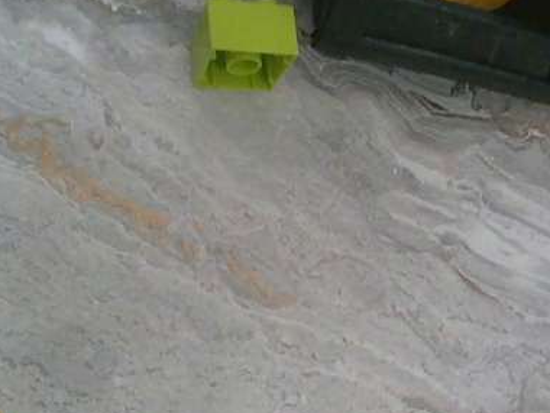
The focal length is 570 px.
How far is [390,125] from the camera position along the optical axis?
24.6 cm

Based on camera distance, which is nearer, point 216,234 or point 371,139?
point 216,234

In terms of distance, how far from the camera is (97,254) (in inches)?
7.62

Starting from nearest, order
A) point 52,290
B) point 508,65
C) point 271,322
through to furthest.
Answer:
point 52,290 → point 271,322 → point 508,65

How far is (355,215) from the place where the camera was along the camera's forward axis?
23.0cm

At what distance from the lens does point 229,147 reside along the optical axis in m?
0.22

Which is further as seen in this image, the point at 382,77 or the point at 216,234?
the point at 382,77

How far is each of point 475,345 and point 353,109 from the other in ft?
0.37

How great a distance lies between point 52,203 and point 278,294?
0.09 metres

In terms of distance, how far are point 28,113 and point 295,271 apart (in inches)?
4.36

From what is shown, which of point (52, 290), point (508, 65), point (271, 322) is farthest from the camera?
point (508, 65)

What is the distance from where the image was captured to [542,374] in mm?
242

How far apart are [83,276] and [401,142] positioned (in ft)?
0.46

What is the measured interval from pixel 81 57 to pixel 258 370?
0.427 feet

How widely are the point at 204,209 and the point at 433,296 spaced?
101 mm

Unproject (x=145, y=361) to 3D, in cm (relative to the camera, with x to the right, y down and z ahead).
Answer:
(-4.4, 5.2, 19.0)

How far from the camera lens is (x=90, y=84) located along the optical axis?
0.679 ft

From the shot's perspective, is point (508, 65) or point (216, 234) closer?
point (216, 234)

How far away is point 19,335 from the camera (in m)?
0.18

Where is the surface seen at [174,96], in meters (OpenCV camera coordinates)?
(-0.038, -0.041, 0.217)

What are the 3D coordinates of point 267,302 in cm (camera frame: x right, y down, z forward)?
(-0.3, 3.5, 20.9)

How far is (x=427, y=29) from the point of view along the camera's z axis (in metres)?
0.22

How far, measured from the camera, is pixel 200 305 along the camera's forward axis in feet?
0.66
